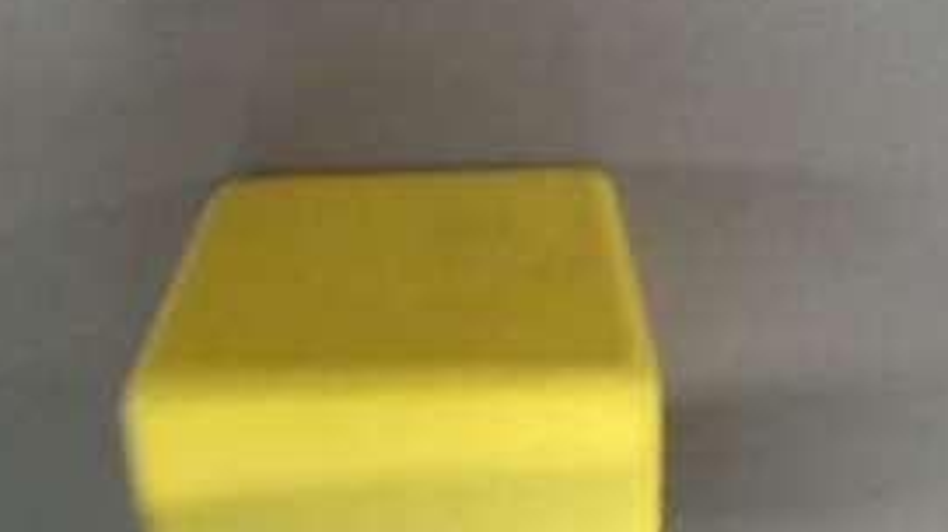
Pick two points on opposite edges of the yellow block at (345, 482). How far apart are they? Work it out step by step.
Physical size: about 4.8 cm
Edges: (136, 489), (660, 473)
Apparent size = sqrt((660 - 136)^2 + (489 - 473)^2) = 524 px
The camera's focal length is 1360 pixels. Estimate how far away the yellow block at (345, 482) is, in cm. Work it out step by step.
Distance from the camera = focal length * physical size / apparent size = 1360 * 4.8 / 524 = 12.5 cm
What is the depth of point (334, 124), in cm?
15.9
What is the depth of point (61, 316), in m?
0.17
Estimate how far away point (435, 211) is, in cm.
15.2
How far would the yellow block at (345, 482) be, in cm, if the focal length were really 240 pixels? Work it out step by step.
Distance from the camera = focal length * physical size / apparent size = 240 * 4.8 / 524 = 2.2 cm
